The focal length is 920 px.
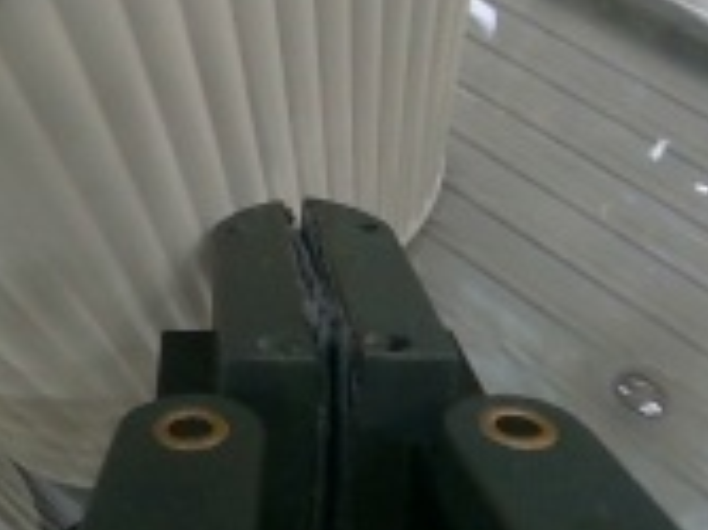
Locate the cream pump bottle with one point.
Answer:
(19, 78)

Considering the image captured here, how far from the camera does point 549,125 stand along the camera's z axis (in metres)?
0.181

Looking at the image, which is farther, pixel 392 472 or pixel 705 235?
pixel 705 235

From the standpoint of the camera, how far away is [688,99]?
7.20 inches

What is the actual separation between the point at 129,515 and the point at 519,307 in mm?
115

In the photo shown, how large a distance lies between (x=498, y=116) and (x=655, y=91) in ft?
0.097

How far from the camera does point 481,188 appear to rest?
17.6 centimetres

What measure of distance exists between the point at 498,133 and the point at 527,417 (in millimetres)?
112

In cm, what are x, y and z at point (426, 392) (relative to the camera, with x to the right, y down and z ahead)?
(0.6, 1.1, 7.9)

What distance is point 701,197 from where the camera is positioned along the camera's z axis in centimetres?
17.5

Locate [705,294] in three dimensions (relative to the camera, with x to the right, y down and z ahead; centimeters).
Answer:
(5.9, 0.5, 16.8)

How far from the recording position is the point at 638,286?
0.554ft

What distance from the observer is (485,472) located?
0.068 m

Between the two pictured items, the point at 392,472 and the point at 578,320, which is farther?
the point at 578,320

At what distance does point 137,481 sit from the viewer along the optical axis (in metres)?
0.064

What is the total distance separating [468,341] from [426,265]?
0.62 inches

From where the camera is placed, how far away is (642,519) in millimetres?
65
